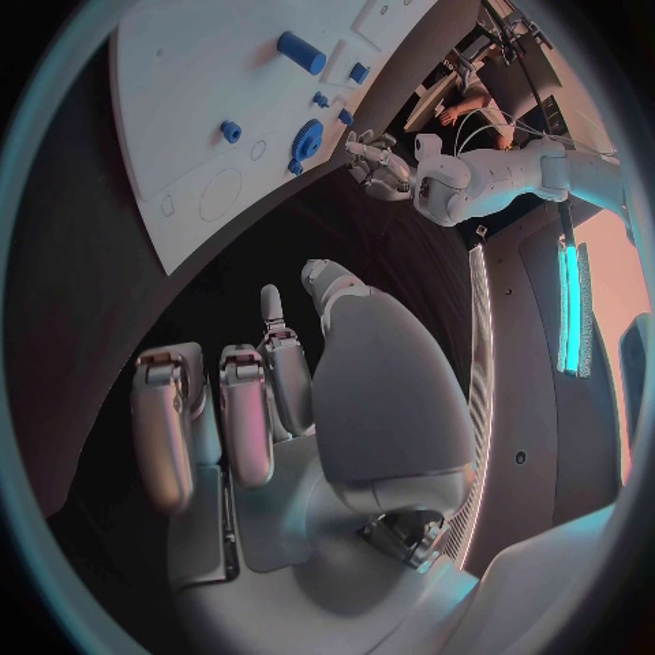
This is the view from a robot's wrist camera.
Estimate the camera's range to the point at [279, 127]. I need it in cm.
Depth: 17 cm.
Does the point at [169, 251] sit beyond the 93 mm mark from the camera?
Yes
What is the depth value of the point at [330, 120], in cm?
That's 24 cm.
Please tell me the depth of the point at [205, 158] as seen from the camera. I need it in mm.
Roughly 113 mm.
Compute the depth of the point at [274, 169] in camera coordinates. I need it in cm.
About 24 cm.
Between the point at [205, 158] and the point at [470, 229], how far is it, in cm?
The distance is about 355 cm.
